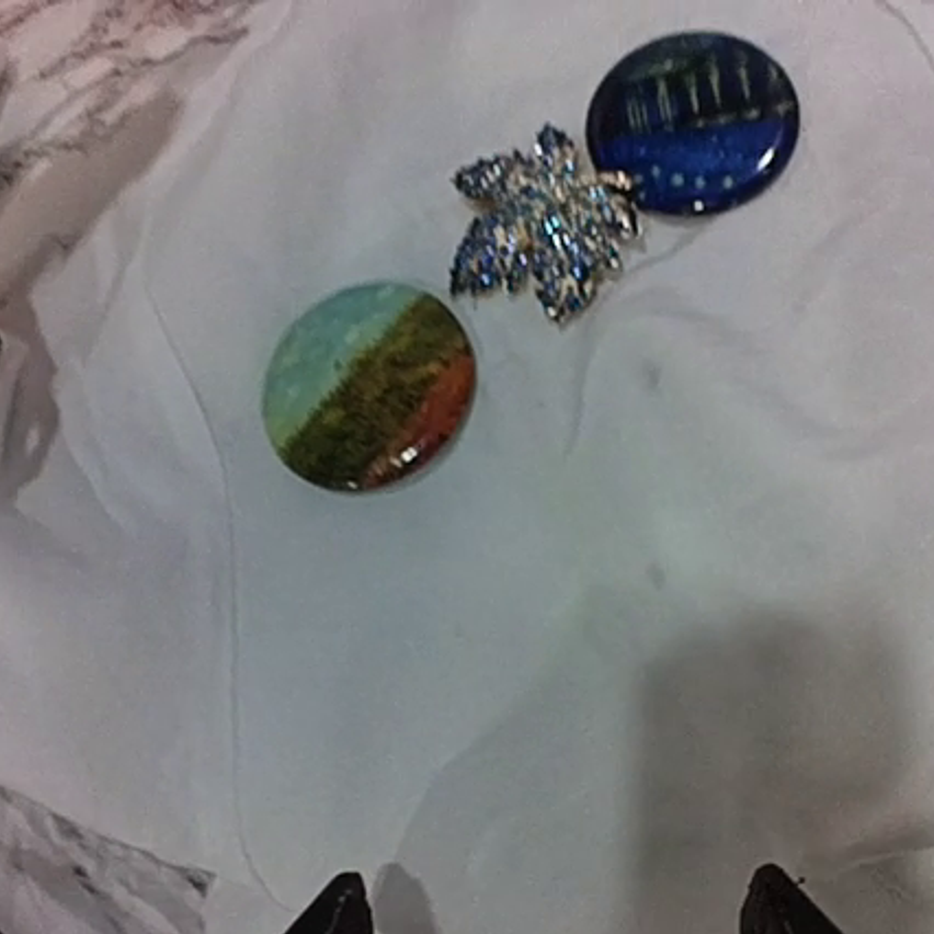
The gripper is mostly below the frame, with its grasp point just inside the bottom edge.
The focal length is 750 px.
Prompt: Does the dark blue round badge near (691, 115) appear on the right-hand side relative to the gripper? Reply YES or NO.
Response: YES.

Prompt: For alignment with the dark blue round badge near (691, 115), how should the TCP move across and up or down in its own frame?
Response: Right 2.8 centimeters, then up 10.6 centimeters.

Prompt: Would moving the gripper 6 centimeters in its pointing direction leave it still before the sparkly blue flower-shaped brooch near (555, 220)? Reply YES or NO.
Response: YES.

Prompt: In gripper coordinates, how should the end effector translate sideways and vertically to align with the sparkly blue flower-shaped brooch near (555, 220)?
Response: Right 0.1 centimeters, then up 8.3 centimeters.

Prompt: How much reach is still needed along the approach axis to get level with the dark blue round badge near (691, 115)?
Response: Roughly 9.3 centimeters.

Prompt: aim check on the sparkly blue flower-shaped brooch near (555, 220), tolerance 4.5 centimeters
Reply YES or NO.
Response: NO.

